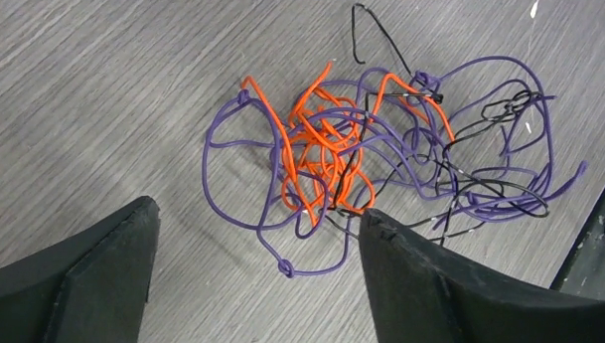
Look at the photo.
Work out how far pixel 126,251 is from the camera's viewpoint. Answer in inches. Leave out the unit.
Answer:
4.4
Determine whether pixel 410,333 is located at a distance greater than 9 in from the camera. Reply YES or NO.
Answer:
NO.
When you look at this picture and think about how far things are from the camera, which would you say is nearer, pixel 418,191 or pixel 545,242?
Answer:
pixel 418,191
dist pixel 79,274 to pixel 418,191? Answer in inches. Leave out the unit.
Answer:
8.2
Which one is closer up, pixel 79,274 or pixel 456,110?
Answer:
pixel 79,274
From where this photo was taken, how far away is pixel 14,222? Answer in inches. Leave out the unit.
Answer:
6.4
